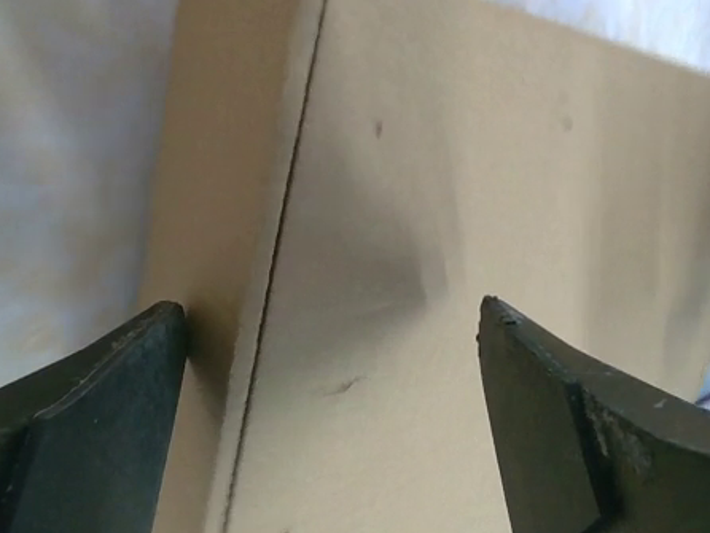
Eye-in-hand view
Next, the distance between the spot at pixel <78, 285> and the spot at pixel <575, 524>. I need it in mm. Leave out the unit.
142
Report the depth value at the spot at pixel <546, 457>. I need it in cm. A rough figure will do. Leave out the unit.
10
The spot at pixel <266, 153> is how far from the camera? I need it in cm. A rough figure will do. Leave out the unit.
12
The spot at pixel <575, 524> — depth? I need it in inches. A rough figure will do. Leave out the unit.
4
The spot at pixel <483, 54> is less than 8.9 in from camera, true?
Yep.
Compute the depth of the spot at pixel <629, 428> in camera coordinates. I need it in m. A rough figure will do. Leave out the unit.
0.08
